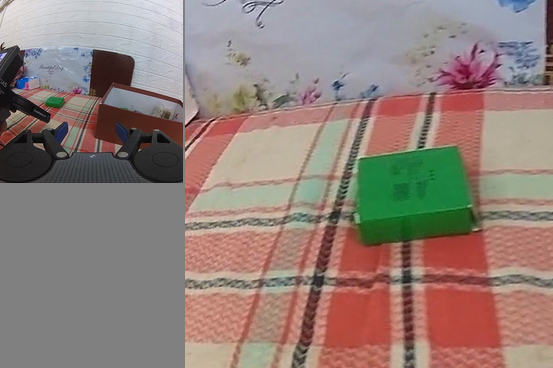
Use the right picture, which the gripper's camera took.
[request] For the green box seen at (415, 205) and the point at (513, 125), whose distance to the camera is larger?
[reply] point at (513, 125)
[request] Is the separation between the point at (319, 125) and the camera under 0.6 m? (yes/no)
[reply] Yes.
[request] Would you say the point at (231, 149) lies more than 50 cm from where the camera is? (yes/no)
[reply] No.
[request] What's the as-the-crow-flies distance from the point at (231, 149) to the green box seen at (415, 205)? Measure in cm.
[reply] 18
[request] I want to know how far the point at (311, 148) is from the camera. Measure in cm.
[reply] 36
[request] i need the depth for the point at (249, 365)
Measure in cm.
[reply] 21
